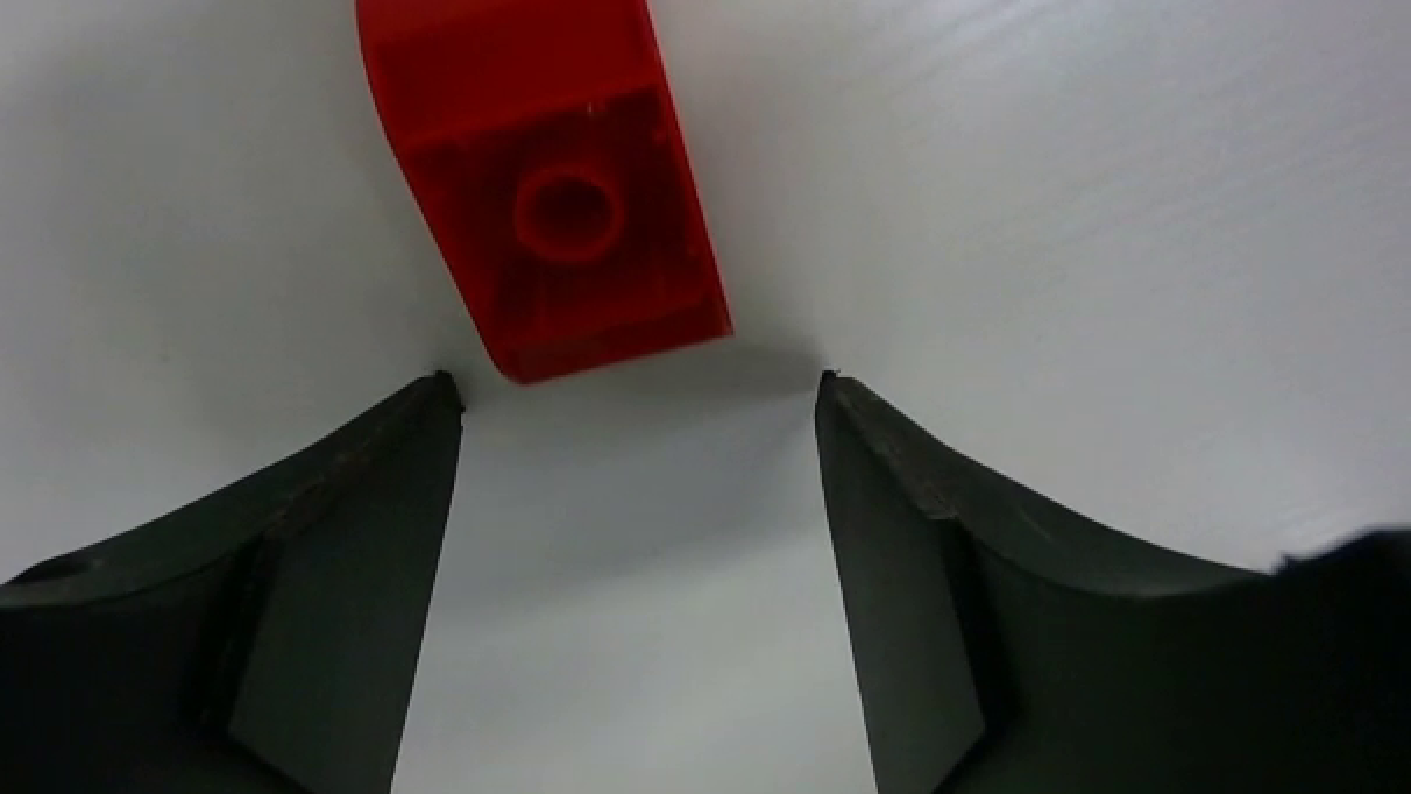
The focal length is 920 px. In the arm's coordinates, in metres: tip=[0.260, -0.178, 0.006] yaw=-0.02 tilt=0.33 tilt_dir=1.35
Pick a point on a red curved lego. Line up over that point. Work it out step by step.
Red curved lego: at (508, 40)
Where the gripper would land: (632, 383)
Error right in the picture ≈ -0.012 m
Error up in the picture ≈ 0.065 m
Picture right, in the arm's axes = (cos(yaw), sin(yaw)) = (cos(-0.02), sin(-0.02)) = (1.000, -0.020)
Picture up, in the arm's axes = (-sin(yaw), cos(yaw)) = (0.020, 1.000)
Move = error right × picture right + error up × picture up = -0.012 × (1.000, -0.020) + 0.065 × (0.020, 1.000) = (-0.011, 0.065) m
Target = tip + move = (0.260, -0.178) + (-0.011, 0.065) = (0.249, -0.113) m
Distance to move = √((-0.011)² + 0.065²) = 0.066 m
Lined up already (within 0.02 m)? 0.066 ≥ 0.02, so no
